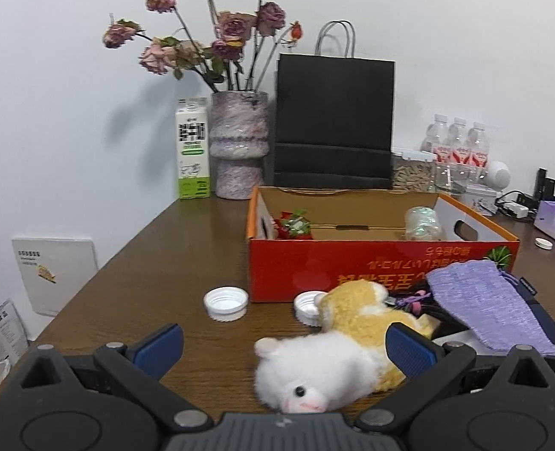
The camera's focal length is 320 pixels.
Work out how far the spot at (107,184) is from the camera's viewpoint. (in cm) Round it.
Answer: 84 cm.
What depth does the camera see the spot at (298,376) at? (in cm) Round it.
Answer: 18 cm.
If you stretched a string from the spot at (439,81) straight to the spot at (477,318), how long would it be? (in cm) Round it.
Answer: 71 cm.
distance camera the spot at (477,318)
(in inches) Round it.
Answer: 9 in.
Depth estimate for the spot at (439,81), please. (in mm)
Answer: 701 mm.
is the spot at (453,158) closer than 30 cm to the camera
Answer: No.
